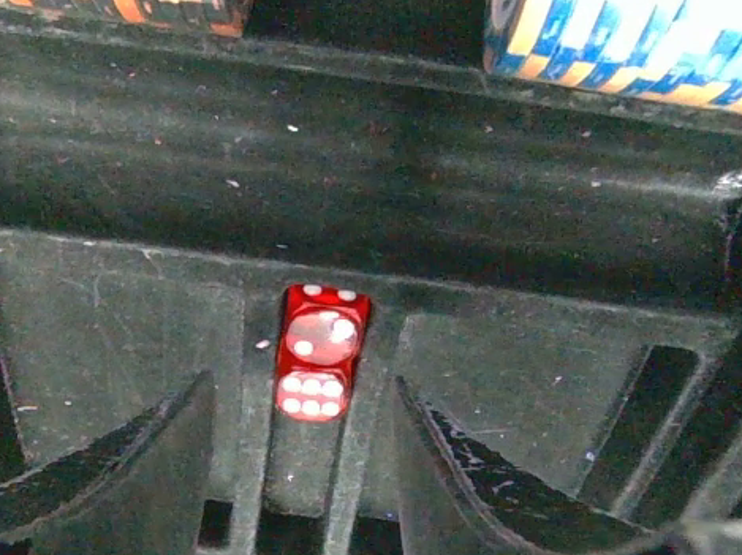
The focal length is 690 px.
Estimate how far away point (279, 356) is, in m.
0.160
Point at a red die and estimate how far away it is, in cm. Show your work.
Pixel: (325, 321)
Edges: (279, 348), (356, 360)
Apparent size = sqrt((356 - 279)^2 + (360 - 348)^2) = 78 px
Actual size: about 1.8 cm
Distance = focal length * actual size / apparent size = 690 * 1.8 / 78 = 15.9 cm
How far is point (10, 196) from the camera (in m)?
0.143
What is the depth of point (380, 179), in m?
0.147
